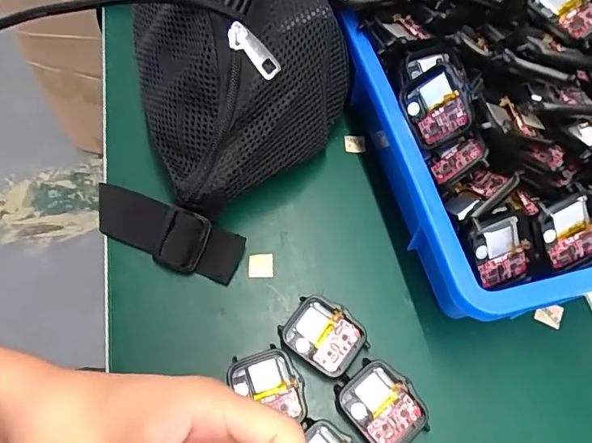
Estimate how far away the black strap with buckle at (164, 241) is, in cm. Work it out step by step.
Edges: (98, 210), (241, 260)
Real size ≈ 9.8 cm
Apparent size = sqrt((241 - 98)^2 + (260 - 210)^2) = 151 px
Focal length ≈ 460 px
Depth = focal length * real size / apparent size = 460 * 9.8 / 151 = 29.9 cm
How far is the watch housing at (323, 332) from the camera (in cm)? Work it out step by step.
Edges: (301, 296), (369, 347)
Real size ≈ 5.1 cm
Apparent size = sqrt((369 - 301)^2 + (347 - 296)^2) = 85 px
Depth = focal length * real size / apparent size = 460 * 5.1 / 85 = 27.6 cm
